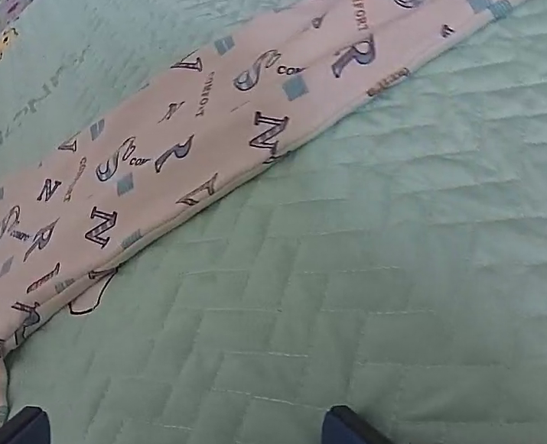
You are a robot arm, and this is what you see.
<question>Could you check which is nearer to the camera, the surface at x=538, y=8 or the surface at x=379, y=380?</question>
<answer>surface at x=379, y=380</answer>
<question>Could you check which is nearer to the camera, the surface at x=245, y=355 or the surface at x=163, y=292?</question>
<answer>surface at x=245, y=355</answer>
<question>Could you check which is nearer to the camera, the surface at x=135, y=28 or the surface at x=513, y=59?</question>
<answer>surface at x=513, y=59</answer>
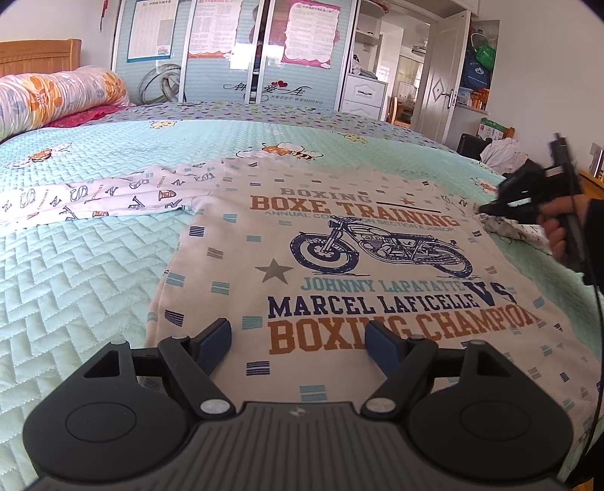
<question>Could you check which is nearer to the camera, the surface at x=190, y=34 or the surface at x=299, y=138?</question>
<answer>surface at x=299, y=138</answer>
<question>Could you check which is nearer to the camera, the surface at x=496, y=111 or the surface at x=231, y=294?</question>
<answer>surface at x=231, y=294</answer>
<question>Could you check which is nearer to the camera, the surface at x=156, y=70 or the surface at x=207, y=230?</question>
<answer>surface at x=207, y=230</answer>
